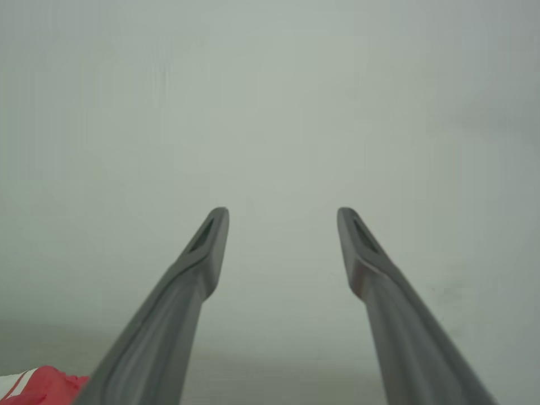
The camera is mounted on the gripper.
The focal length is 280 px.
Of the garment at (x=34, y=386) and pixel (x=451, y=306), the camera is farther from pixel (x=451, y=306).
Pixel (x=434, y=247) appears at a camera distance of 55.9 cm.
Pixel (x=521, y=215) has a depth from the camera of 53.0 cm.
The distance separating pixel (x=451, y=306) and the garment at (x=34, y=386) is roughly 72.3 cm.
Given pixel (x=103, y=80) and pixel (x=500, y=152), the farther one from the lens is pixel (x=103, y=80).
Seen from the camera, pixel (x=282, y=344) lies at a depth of 62.0 cm.
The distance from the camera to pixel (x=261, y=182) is 58.9 cm.
